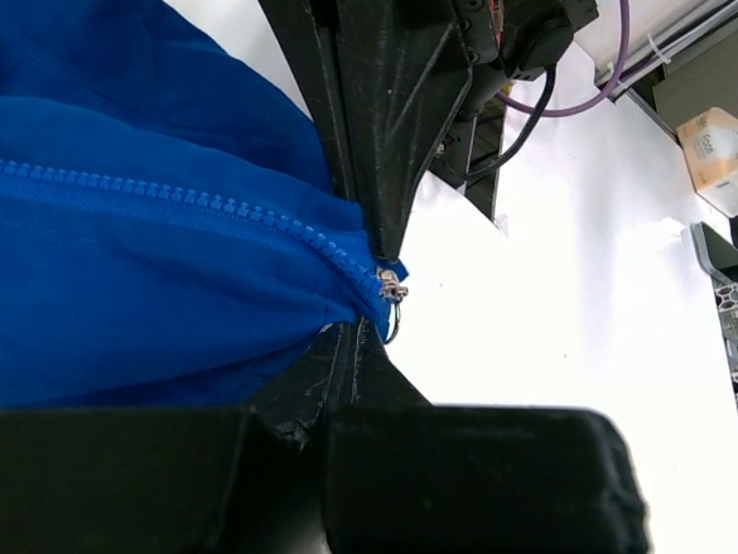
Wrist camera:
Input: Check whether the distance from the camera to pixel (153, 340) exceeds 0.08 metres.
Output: yes
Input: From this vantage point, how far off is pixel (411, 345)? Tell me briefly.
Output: The distance between the lens and pixel (411, 345) is 0.319 metres.
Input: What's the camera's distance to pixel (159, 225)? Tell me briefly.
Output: The z-distance from the camera to pixel (159, 225) is 0.128 metres.
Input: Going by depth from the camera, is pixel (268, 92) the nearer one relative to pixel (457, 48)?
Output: no
